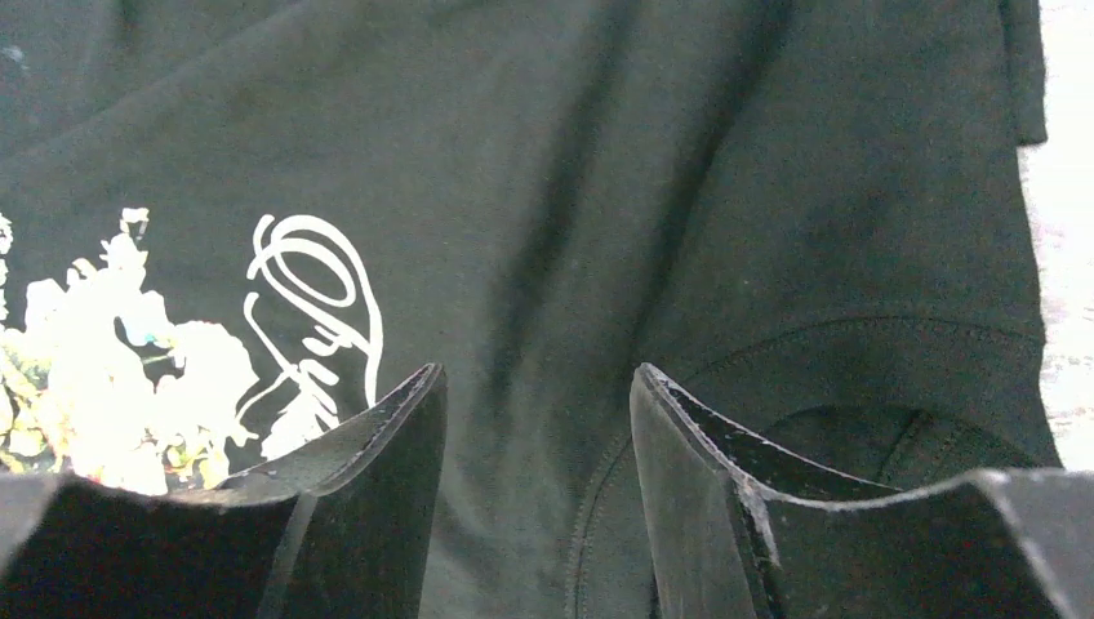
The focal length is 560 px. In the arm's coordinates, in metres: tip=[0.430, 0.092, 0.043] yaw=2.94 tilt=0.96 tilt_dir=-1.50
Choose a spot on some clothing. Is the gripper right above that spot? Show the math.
Clothing: at (568, 190)
Where the gripper would land: (571, 366)
Gap right in the picture ≈ 0.000 m
Gap up in the picture ≈ 0.055 m
Picture right, in the arm's axes = (cos(yaw), sin(yaw)) = (cos(2.94), sin(2.94)) = (-0.980, 0.200)
Picture up, in the arm's axes = (-sin(yaw), cos(yaw)) = (-0.200, -0.980)
Move = gap right × picture right + gap up × picture up = 0.000 × (-0.980, 0.200) + 0.055 × (-0.200, -0.980) = (-0.011, -0.054) m
Goal = tip + move = (0.430, 0.092) + (-0.011, -0.054) = (0.419, 0.038) m
Length of the move = √((-0.011)² + (-0.054)²) = 0.055 m
Lined up (within 0.02 m)? 0.055 ≥ 0.02, so no
